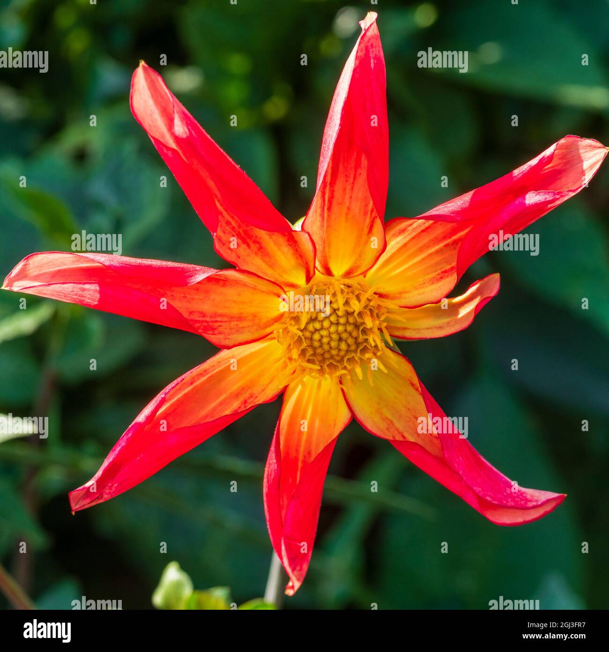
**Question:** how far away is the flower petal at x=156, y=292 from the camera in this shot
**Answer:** 22.1cm

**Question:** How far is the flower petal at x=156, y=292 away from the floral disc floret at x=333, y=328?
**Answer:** 4.3cm

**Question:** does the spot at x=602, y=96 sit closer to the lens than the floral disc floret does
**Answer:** no

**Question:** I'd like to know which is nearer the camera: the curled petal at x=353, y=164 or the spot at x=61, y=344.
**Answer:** the curled petal at x=353, y=164

